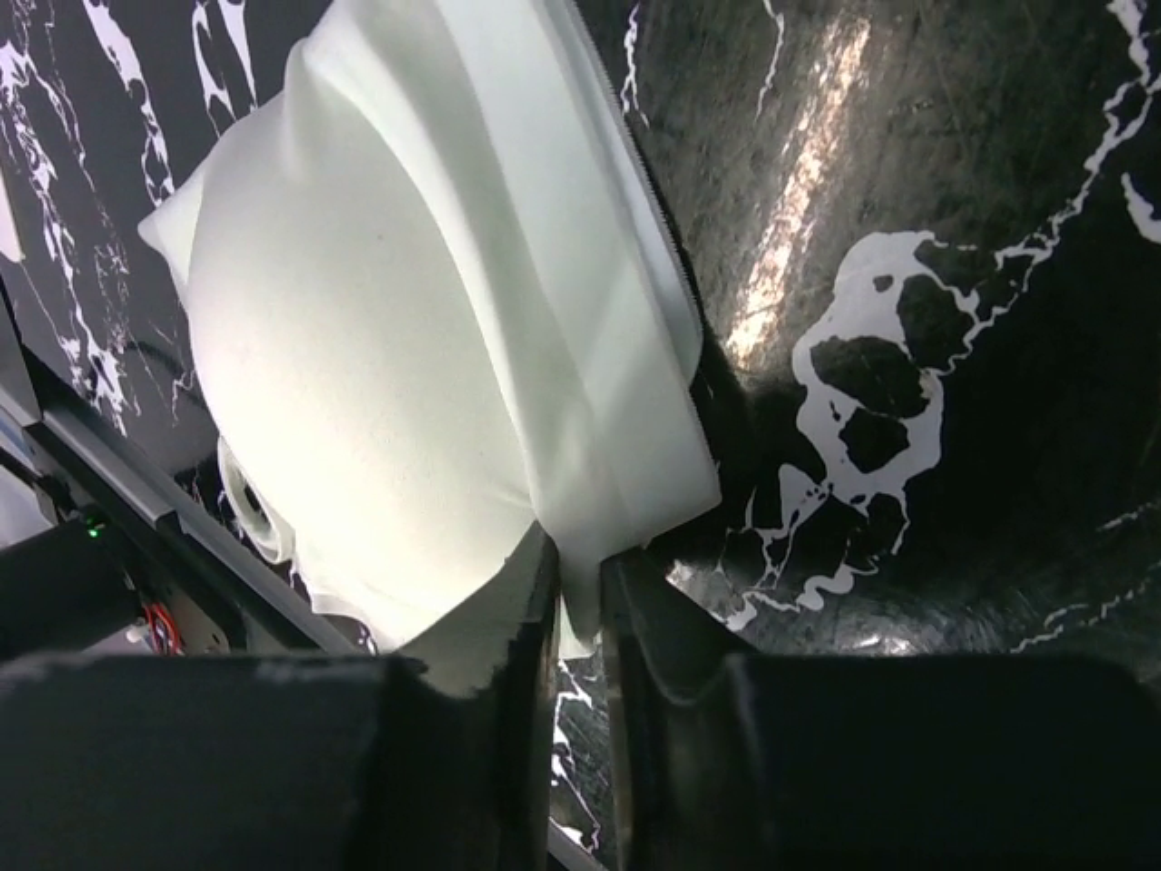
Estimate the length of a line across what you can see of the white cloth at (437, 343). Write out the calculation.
Actual size ≈ 12.7 cm
Edges: (305, 40), (572, 654)
Size in pixels = √((572 - 305)² + (654 - 40)²) = 670 px
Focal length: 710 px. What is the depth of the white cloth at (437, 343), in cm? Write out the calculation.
Depth = focal length × actual size / size in pixels = 710 × 12.7 / 670 = 13.5 cm
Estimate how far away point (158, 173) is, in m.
0.207
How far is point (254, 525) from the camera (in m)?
0.250
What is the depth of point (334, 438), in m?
0.154
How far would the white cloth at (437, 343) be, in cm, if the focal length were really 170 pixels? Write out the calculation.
Depth = focal length × actual size / size in pixels = 170 × 12.7 / 670 = 3.2 cm
